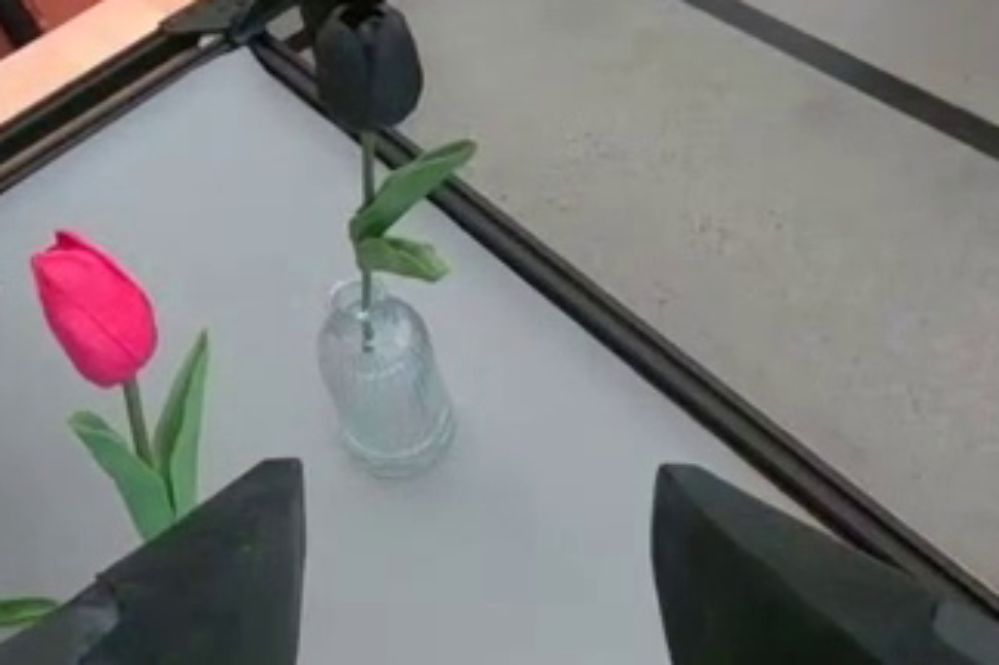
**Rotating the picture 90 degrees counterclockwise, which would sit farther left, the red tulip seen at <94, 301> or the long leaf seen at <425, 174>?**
The long leaf.

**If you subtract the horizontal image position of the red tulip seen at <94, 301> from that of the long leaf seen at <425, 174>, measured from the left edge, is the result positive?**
Yes.

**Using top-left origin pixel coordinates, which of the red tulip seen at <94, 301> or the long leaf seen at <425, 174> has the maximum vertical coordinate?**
The red tulip.

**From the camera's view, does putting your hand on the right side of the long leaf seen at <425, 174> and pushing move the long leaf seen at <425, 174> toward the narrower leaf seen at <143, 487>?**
Yes.

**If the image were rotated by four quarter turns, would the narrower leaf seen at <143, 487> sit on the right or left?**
Left.

